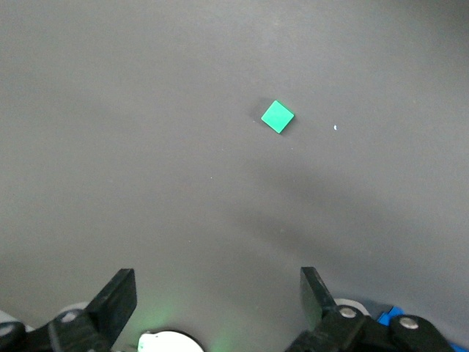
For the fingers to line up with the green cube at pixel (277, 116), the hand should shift 74 mm to the right.
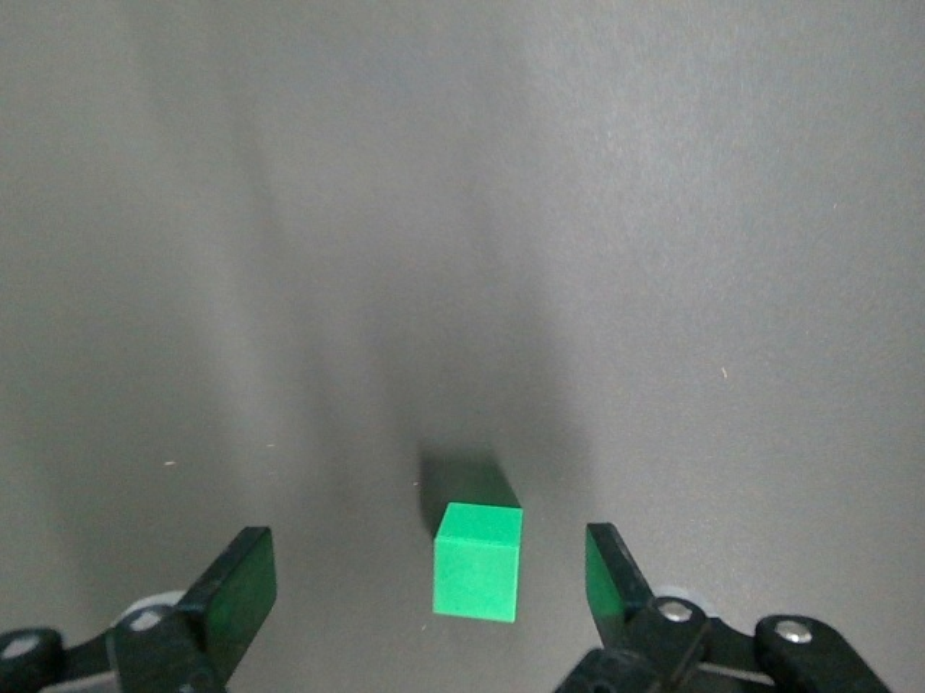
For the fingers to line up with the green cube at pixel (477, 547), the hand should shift 15 mm to the right.
